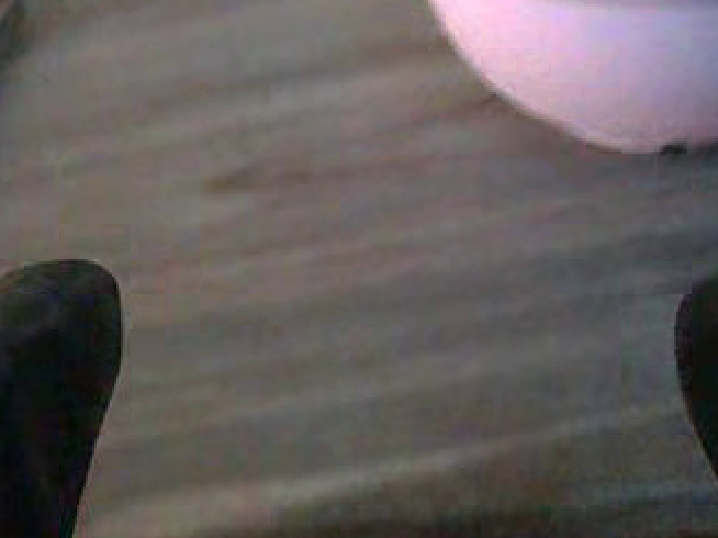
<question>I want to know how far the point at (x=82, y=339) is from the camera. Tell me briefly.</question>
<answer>Estimated at 88 millimeters.</answer>
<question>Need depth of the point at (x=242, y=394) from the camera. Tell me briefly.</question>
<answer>Maybe 187 millimeters.</answer>
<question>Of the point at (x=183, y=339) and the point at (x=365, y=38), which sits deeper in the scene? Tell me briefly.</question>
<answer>The point at (x=365, y=38) is further.</answer>
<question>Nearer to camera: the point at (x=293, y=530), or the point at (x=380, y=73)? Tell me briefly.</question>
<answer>The point at (x=293, y=530) is nearer the lens.</answer>
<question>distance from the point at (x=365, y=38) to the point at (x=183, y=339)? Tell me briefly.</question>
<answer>I get 141 millimeters.</answer>
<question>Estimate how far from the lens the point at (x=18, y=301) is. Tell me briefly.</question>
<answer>Around 82 millimeters.</answer>
